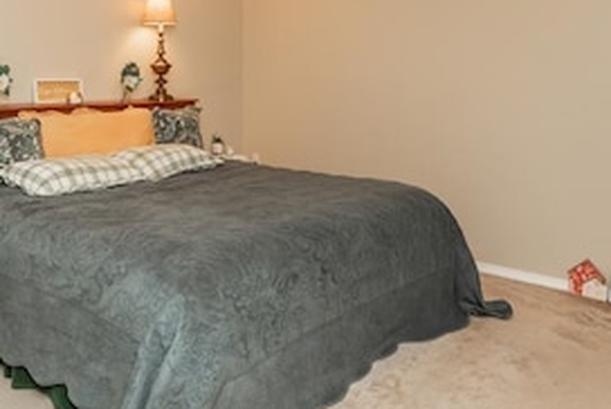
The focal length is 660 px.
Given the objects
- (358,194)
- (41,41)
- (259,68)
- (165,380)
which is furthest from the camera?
(259,68)

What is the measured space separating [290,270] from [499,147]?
2485 millimetres

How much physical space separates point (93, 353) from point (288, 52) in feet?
11.9

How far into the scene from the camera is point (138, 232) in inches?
104

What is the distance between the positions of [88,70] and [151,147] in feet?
3.00

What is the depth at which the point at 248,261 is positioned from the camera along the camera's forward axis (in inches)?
100

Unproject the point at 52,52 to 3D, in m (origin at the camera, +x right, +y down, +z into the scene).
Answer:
(-1.73, -1.03, 4.26)

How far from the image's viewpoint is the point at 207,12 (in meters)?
5.43

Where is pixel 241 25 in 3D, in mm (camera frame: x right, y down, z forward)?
(-590, -1618, 5791)

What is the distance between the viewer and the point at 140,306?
92.3 inches

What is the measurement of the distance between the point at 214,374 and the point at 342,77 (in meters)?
3.44

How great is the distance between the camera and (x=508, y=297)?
4312mm

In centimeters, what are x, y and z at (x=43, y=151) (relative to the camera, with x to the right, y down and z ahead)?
(-156, -32, 378)

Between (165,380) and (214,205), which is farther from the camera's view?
(214,205)

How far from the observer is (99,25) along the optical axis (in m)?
4.53

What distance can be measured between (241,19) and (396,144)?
186 centimetres

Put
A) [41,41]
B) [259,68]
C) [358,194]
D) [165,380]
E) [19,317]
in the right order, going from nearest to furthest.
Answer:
[165,380] < [19,317] < [358,194] < [41,41] < [259,68]

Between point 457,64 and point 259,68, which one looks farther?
point 259,68

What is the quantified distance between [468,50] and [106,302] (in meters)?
3.21

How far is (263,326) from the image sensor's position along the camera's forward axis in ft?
8.32

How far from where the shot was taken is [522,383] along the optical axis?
3.17 meters

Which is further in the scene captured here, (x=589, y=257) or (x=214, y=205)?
(x=589, y=257)

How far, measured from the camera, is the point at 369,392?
3.02 metres
